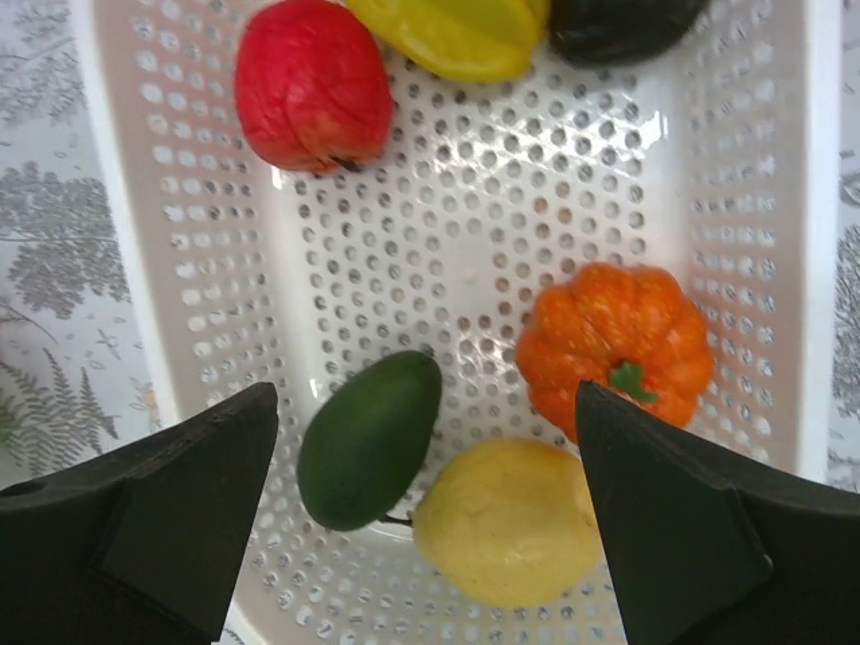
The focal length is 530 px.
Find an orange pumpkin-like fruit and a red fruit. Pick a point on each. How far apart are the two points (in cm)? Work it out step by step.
Orange pumpkin-like fruit: pixel (620, 328), depth ≈ 20.2 cm
Red fruit: pixel (315, 104), depth ≈ 19.5 cm
Offset across the image ≈ 14.2 cm
Depth offset = 20.2 - 19.5 = 0.7 cm
Total distance = sqrt(offset across the image^2 + depth offset^2) = sqrt(14.2^2 + 0.7^2) = 14.2 cm
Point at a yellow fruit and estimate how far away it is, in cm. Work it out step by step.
Pixel: (505, 524)
Edges: (452, 461), (576, 579)
Size in pixels = sqrt((576 - 452)^2 + (579 - 461)^2) = 171 px
Actual size ≈ 7.1 cm
Distance = focal length * actual size / size in pixels = 530 * 7.1 / 171 = 22.0 cm
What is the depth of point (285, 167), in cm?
22.3
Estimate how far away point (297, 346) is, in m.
0.28
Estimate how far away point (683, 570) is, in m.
0.09
